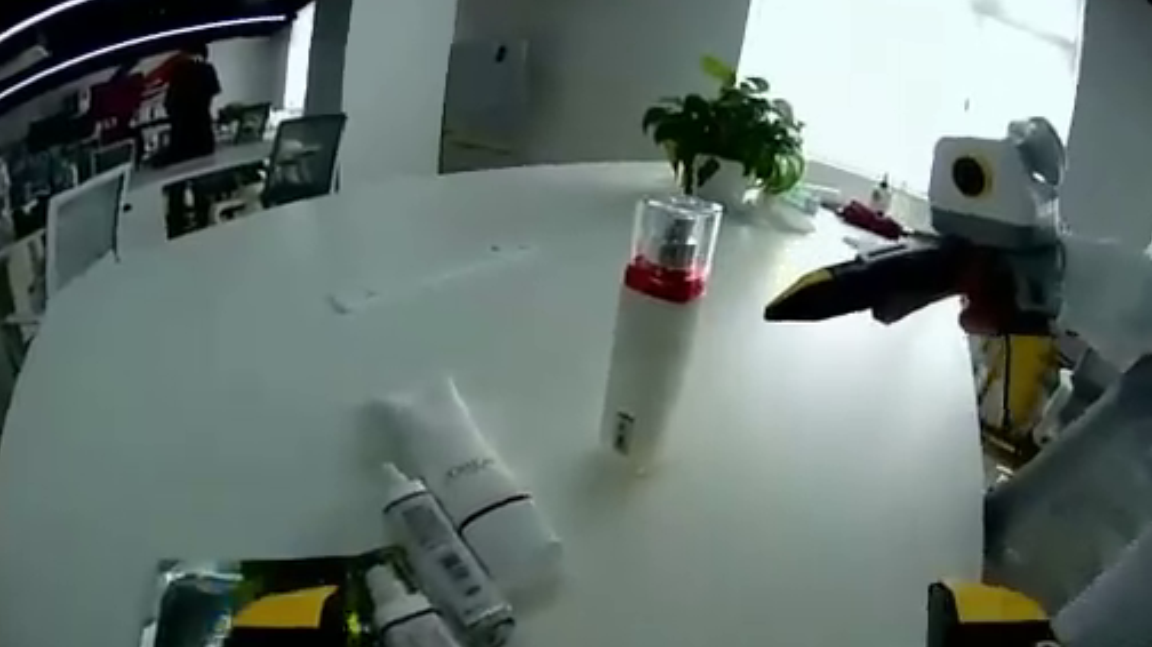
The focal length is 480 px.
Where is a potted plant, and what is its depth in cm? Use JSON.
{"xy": [730, 142], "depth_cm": 97.0}
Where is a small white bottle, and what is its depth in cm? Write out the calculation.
Position in the image: (673, 245)
Endpoints: (618, 322), (692, 337)
Span in pixels = sqrt((692 - 618)^2 + (337 - 322)^2) = 76 px
True span: about 4.0 cm
Distance from the camera = focal length * true span / span in pixels = 480 * 4.0 / 76 = 25.3 cm
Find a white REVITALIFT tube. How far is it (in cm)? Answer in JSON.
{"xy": [444, 446], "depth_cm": 25.5}
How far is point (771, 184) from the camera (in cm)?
105.2
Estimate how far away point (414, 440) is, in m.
0.27
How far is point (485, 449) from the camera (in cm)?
26.1
